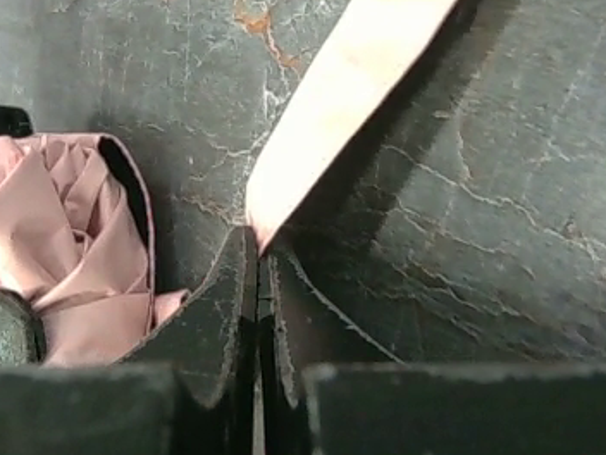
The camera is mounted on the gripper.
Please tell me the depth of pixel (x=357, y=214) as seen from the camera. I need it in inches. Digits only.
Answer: 5.3
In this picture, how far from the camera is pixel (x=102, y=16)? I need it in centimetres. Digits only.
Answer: 22.9
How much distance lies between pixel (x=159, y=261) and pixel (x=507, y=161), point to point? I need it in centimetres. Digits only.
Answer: 12.2
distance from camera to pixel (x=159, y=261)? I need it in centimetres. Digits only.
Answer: 20.1
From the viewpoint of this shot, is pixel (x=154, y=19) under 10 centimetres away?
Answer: no
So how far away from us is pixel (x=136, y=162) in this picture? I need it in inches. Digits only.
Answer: 8.3
